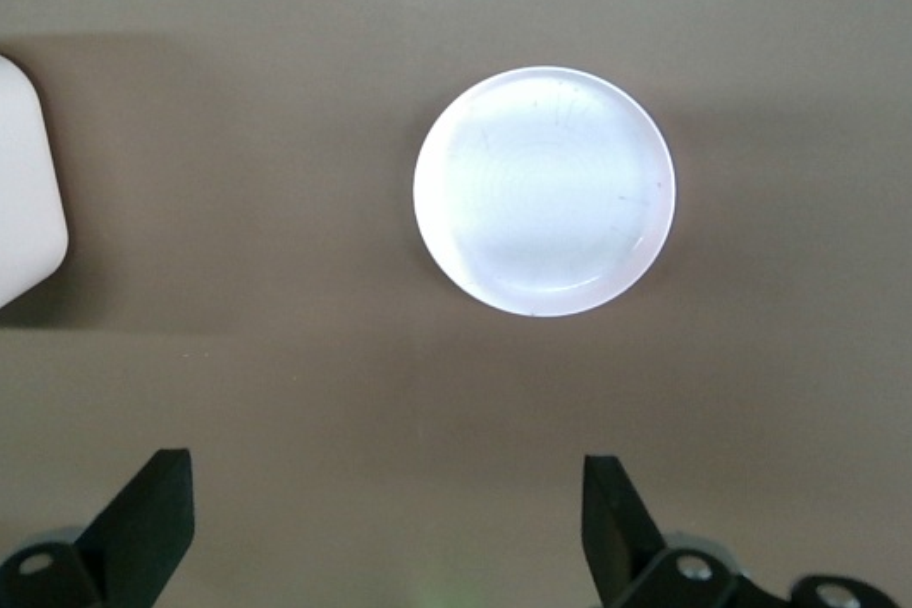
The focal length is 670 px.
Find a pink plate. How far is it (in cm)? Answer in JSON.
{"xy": [544, 190], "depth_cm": 48.6}
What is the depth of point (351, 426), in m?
0.586
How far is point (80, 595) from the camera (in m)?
0.100
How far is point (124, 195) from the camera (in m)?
0.555
